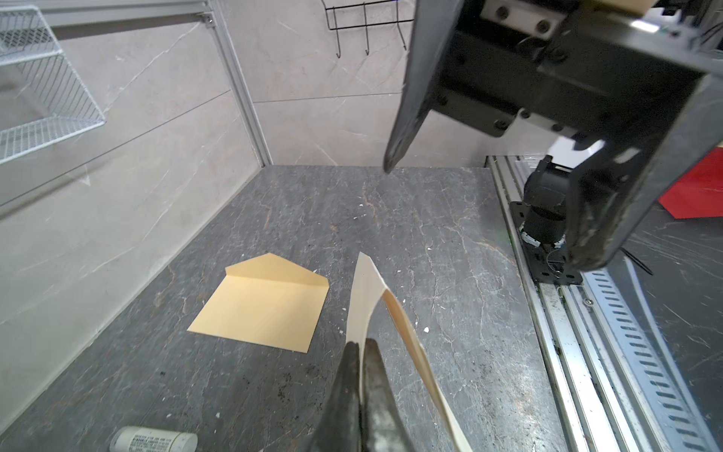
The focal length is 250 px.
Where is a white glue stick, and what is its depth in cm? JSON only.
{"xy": [164, 437], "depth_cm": 29.7}
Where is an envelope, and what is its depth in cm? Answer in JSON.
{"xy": [264, 305], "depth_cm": 44.4}
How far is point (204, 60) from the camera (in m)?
0.660
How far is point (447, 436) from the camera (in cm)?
28.6
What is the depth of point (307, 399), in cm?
32.9
